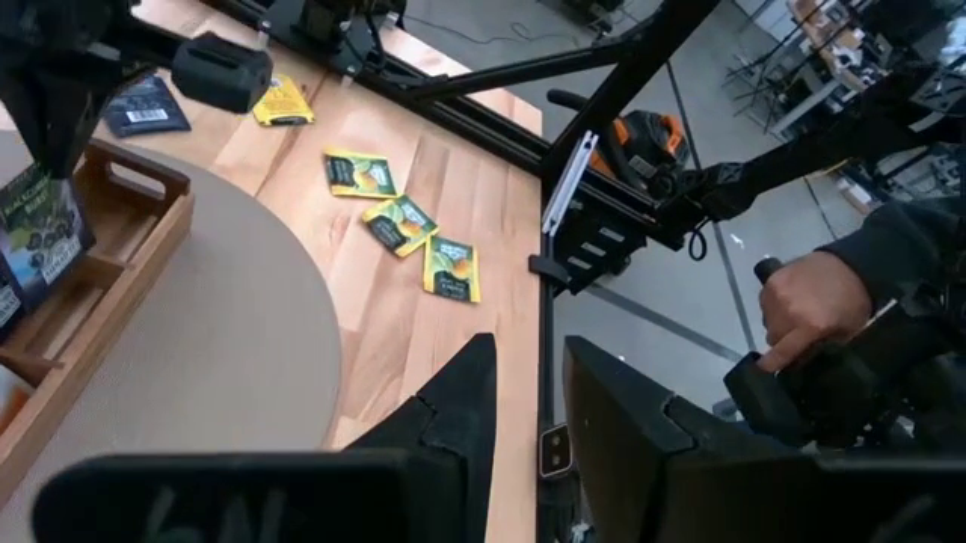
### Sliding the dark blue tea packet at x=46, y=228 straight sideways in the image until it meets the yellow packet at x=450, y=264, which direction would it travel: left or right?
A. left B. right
B

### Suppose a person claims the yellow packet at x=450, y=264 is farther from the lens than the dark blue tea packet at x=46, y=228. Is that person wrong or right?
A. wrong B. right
B

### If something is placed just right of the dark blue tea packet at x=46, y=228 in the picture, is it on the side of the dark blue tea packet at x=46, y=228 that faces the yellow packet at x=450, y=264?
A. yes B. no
A

